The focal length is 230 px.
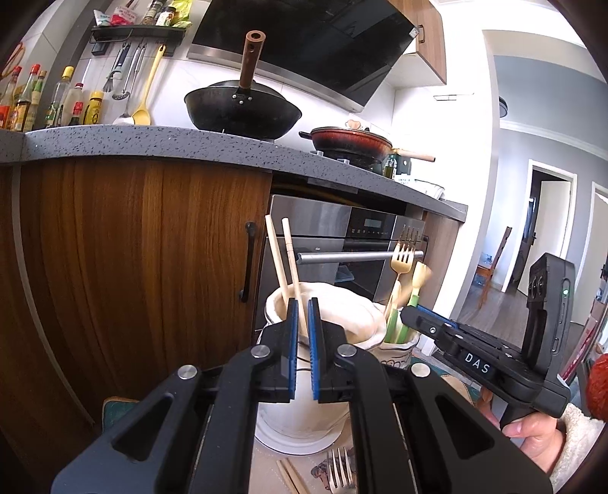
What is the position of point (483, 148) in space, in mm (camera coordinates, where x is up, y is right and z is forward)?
(504, 908, 816)

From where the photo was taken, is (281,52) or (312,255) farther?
(281,52)

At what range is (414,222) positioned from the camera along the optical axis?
70.3 cm

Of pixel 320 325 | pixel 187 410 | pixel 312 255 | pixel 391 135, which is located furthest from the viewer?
pixel 391 135

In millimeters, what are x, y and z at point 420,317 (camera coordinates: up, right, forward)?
(-61, 106, 183)

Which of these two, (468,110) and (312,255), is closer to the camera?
(312,255)

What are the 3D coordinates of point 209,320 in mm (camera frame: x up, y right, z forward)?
(-135, -175, 410)

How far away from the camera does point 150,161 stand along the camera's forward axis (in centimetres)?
27.2

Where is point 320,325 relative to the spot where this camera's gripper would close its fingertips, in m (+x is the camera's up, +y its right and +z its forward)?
(0.003, 0.009, -0.036)

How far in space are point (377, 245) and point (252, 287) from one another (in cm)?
36.4

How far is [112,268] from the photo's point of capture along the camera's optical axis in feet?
0.93

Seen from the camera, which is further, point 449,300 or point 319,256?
point 449,300

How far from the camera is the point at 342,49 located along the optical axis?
74.7 cm

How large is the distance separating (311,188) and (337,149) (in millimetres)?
369

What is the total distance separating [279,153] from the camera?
355 millimetres

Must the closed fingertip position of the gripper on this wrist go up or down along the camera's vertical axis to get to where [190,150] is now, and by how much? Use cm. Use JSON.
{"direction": "up", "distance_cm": 17.2}

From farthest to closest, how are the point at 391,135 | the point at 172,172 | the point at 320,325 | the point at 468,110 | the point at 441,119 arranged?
the point at 391,135 > the point at 441,119 > the point at 468,110 > the point at 172,172 > the point at 320,325

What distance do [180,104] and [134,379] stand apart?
34.89 inches

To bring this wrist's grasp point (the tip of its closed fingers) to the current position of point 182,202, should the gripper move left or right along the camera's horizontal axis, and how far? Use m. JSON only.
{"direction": "left", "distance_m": 0.181}

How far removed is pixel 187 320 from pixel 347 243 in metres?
0.39

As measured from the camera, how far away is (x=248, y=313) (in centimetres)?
45.4

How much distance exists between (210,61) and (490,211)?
151.4cm

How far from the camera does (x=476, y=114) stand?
2.628ft

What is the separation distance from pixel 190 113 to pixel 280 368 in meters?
0.69

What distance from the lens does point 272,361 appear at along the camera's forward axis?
76 millimetres

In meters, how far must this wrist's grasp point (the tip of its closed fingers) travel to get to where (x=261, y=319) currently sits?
0.38

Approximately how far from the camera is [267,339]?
3.49 inches
